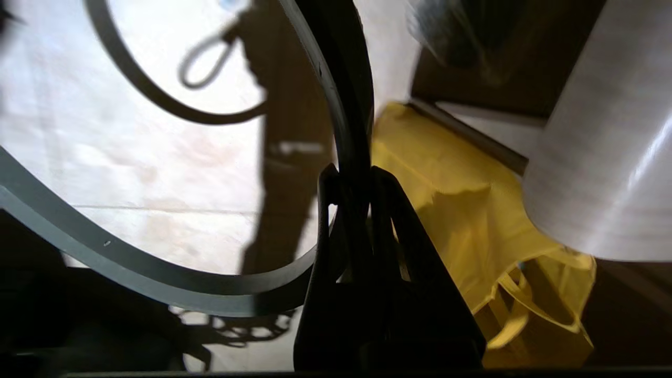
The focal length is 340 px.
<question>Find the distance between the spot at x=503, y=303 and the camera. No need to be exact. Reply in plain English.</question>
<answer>Looking through the camera, the spot at x=503, y=303 is about 423 mm away.</answer>
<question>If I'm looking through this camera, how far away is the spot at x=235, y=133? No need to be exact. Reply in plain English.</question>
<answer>Looking through the camera, the spot at x=235, y=133 is about 530 mm away.</answer>
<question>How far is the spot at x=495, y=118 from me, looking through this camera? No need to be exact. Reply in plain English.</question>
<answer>The distance between the lens and the spot at x=495, y=118 is 611 mm.</answer>
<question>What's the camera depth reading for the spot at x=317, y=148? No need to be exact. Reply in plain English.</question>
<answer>Seen from the camera, the spot at x=317, y=148 lies at a depth of 576 mm.</answer>
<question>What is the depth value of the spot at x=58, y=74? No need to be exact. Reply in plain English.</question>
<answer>The spot at x=58, y=74 lies at roughly 442 mm from the camera.</answer>
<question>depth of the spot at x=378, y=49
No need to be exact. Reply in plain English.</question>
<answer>The distance from the camera to the spot at x=378, y=49 is 520 mm.</answer>
